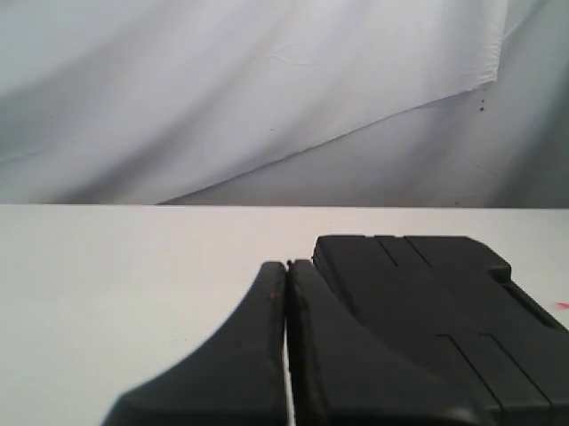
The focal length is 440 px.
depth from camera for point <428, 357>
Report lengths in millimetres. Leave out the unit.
340
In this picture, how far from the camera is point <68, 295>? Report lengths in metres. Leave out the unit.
0.468
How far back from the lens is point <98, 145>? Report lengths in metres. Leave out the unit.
0.886
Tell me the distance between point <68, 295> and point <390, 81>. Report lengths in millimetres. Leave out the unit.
771
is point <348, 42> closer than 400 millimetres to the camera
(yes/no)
No.
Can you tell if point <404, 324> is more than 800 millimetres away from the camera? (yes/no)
No.
